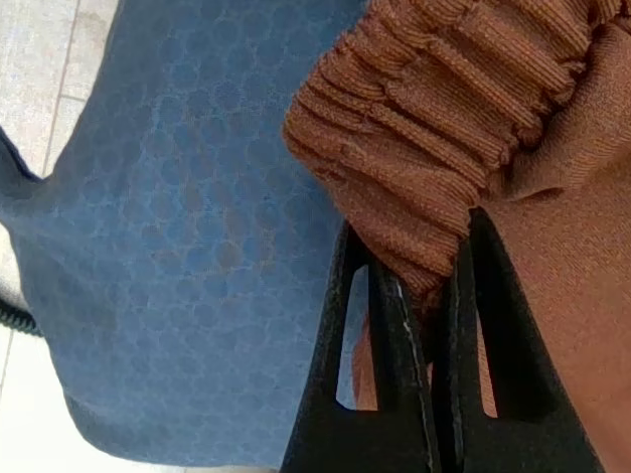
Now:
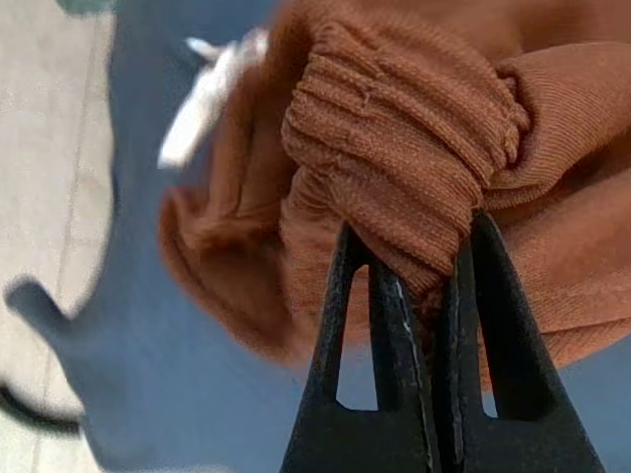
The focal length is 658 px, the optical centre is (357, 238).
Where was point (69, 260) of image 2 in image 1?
[61, 119]
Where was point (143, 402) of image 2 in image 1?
[156, 349]
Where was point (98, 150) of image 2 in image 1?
out of view
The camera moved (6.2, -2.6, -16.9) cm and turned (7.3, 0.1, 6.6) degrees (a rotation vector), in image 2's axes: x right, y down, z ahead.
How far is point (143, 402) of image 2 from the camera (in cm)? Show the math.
Match in image 1: (156, 349)
Lens distortion: small
Without the rotation = (156, 349) rotated by (-7.3, -0.1, -6.6) degrees = (168, 461)
Shift in y = 461 - 402 = 59 px
Pixels from centre = 461 - 238 = 223 px
Depth = (focal length · move down - pixels from centre · move ahead) / shift = (658 · (-2.6) - 223 · (-16.9)) / 59 = (-1710.8 - (-3768.7)) / 59 = 2057.9 / 59 = 34.9 cm
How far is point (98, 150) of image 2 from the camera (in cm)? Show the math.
Match in image 1: out of view, so can't triangulate
Depth by eye ≈ 85.3 cm
